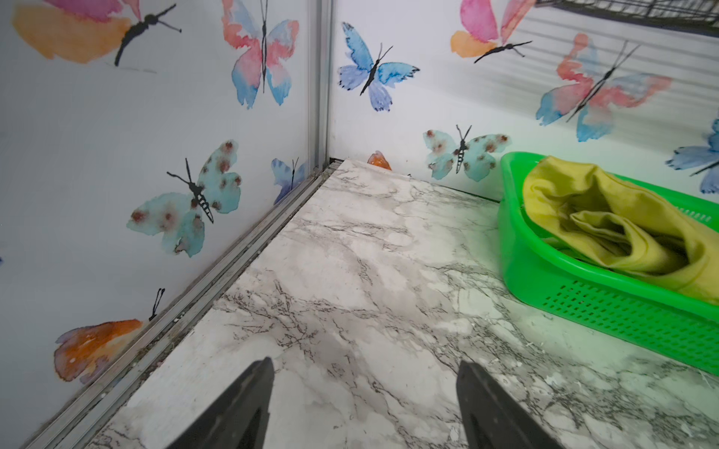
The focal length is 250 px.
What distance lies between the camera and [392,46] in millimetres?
408

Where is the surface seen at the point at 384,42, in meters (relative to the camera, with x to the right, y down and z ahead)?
(0.035, -0.282, 0.407)

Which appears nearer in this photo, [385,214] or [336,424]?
[336,424]

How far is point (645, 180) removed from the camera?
0.424 meters

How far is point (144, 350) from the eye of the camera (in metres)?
0.239

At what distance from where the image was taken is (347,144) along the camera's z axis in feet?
1.698

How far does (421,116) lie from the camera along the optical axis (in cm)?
45.9

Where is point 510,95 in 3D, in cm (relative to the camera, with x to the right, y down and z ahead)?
(24.1, -20.3, 41.1)

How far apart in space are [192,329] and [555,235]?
37.7 cm

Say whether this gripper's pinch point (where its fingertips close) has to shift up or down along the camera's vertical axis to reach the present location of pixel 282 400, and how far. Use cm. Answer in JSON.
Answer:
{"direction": "down", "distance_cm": 8.0}

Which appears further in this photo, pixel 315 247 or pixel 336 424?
pixel 315 247

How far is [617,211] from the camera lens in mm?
259

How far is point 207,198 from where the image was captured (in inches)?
12.16

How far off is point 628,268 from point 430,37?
0.378m

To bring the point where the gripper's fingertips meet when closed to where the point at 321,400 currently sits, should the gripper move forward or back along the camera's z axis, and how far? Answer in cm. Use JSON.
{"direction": "forward", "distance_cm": 11.4}

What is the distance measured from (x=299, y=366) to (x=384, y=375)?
77 millimetres

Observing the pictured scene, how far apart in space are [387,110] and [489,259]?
300mm

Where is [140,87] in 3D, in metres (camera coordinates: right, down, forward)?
(-0.191, -0.114, 0.216)

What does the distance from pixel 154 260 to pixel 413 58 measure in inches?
17.49

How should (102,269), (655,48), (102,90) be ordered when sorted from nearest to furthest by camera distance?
(102,90) < (102,269) < (655,48)

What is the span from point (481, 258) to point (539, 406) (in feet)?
0.572

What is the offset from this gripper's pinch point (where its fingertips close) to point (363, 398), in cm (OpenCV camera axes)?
(0.1, 8.5, 11.9)

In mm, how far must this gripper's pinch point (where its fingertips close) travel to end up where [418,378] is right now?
167

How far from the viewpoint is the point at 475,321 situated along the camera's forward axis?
0.287m

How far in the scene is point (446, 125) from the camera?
1.510 feet

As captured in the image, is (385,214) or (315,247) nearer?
(315,247)

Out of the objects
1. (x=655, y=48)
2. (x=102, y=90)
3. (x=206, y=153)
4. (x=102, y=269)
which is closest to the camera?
(x=102, y=90)
